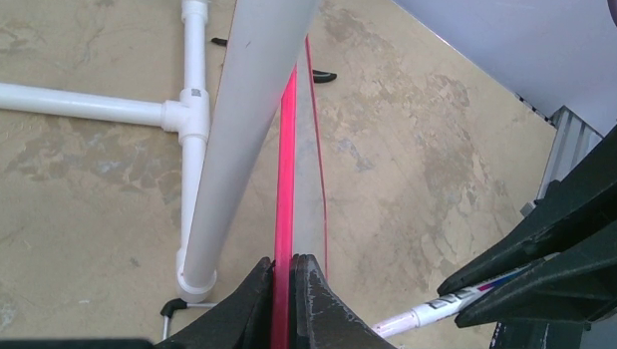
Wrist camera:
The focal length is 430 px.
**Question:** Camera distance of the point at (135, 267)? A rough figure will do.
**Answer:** 402 millimeters

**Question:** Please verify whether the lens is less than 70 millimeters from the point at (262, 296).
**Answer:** Nope

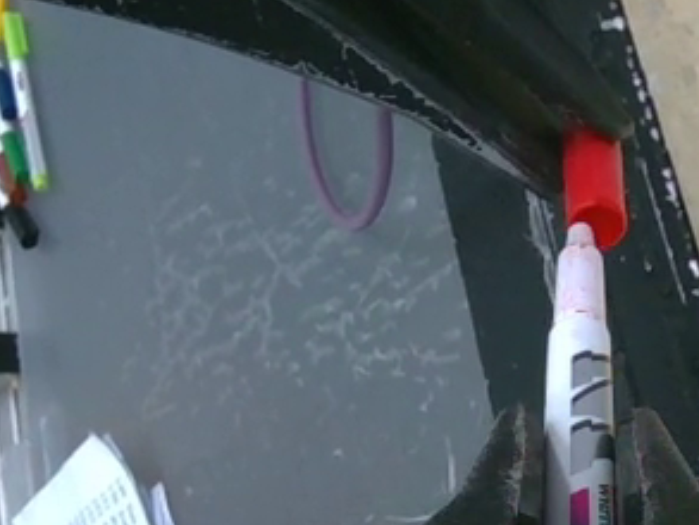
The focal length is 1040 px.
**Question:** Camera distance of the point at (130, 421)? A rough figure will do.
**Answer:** 651 millimeters

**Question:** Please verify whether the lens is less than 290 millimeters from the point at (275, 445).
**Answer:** Nope

